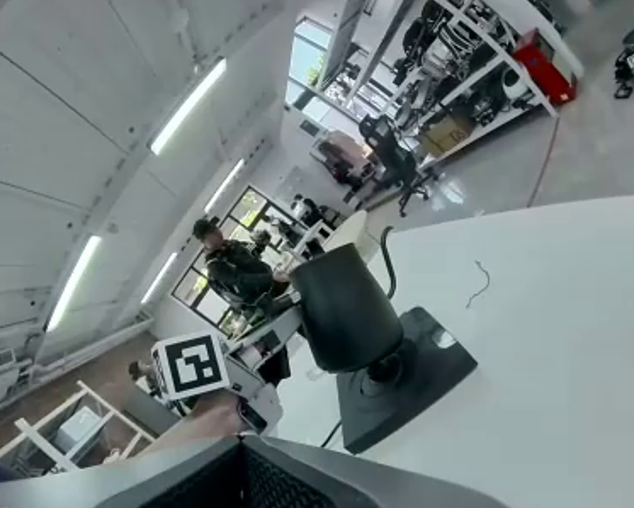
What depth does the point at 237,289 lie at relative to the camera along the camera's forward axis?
1866 millimetres

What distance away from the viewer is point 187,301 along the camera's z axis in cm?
430.5

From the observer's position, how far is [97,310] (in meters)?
3.055

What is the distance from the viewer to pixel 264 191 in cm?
497.2

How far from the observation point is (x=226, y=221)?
473.3 cm

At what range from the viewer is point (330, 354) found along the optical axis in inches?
12.14

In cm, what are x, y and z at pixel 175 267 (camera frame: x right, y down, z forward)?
(-257.8, 18.4, 429.1)

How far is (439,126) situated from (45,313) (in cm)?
482.7

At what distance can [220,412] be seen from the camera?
22.8 cm

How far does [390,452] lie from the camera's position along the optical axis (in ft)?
0.861

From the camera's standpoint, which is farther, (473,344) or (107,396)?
(107,396)

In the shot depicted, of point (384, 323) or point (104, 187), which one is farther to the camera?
point (104, 187)

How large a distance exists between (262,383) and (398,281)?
0.432 m

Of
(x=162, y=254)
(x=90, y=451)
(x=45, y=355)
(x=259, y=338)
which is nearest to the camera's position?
(x=259, y=338)

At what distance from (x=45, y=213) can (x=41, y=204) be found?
111 mm

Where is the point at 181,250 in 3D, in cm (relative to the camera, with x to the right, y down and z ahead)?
(-251.2, -13.6, 440.7)

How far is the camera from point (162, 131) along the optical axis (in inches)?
80.52

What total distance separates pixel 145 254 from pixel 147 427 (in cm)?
287.3

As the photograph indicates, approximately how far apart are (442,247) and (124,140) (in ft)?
9.211

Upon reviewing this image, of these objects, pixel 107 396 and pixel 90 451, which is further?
pixel 107 396

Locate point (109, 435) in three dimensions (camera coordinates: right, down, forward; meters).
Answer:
(-2.469, 2.212, 1.969)

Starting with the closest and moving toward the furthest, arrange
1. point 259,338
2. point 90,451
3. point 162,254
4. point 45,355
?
point 259,338
point 90,451
point 45,355
point 162,254

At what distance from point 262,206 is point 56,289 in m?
3.697
